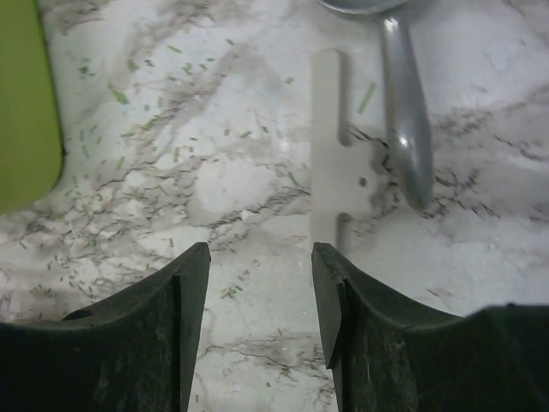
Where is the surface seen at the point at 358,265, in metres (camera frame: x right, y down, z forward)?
(0.054, 0.038, 0.220)

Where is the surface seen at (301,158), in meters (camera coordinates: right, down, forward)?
(0.017, -0.032, 0.221)

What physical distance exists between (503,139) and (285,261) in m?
0.150

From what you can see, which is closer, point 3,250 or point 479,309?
point 479,309

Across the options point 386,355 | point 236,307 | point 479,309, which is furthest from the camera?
point 236,307

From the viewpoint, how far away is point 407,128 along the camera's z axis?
0.155 metres

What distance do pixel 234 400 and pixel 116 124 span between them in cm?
25.2

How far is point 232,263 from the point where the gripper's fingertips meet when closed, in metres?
0.116

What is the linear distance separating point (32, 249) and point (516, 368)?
17.11 inches

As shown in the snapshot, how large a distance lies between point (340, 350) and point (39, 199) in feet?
1.082

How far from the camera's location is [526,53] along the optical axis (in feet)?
0.544

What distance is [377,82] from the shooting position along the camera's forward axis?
19.5 centimetres

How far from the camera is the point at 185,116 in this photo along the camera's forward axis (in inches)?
9.86

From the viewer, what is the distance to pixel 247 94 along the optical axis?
228 millimetres

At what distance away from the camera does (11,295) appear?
1.287 feet

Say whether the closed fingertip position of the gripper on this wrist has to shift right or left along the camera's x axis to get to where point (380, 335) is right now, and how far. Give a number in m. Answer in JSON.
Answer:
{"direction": "right", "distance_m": 0.026}

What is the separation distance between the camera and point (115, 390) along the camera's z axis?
61 millimetres

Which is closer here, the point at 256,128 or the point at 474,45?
the point at 474,45

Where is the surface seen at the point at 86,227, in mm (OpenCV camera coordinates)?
(-180, 18, 317)

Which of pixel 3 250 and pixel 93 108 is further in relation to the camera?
pixel 3 250

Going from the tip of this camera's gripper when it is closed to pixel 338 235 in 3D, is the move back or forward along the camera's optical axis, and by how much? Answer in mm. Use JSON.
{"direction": "forward", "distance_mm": 72}

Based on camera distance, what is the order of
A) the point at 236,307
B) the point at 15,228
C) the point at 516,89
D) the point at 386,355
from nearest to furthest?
the point at 386,355 → the point at 516,89 → the point at 236,307 → the point at 15,228

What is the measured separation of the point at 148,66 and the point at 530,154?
0.256m

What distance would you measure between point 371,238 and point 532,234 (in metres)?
0.085

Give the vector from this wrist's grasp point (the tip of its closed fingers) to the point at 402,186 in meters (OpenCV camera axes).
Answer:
(0.069, -0.029, 0.017)

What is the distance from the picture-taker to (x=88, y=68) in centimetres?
27.9

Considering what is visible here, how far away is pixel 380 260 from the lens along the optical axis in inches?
8.43
